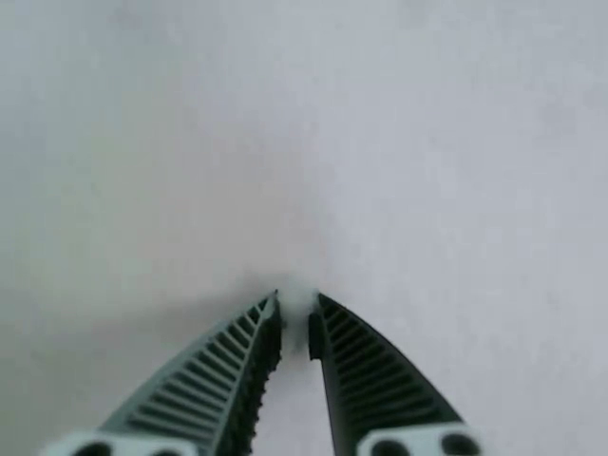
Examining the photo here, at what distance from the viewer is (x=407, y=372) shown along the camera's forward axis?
96mm

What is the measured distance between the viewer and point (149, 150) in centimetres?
15.0

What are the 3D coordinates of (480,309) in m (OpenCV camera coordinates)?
(0.065, 0.030, 0.160)

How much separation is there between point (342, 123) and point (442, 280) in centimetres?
6.8

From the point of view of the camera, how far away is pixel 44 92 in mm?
147

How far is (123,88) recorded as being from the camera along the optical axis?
0.149 metres

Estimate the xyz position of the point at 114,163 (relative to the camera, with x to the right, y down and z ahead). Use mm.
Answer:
(-66, -23, 149)

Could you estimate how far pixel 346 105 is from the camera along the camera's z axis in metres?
0.155

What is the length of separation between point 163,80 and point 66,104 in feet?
0.111

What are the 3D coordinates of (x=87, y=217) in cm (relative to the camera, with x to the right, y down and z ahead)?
(-7.5, -0.4, 14.9)

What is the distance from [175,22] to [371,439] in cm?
14.3

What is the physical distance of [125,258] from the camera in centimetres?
15.0

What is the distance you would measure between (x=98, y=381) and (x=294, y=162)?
102mm

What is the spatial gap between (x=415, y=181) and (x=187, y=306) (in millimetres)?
94

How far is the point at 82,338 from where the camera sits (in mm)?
149

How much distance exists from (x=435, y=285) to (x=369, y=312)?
0.027m

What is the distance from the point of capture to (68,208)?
5.84 inches

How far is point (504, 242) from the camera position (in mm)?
160
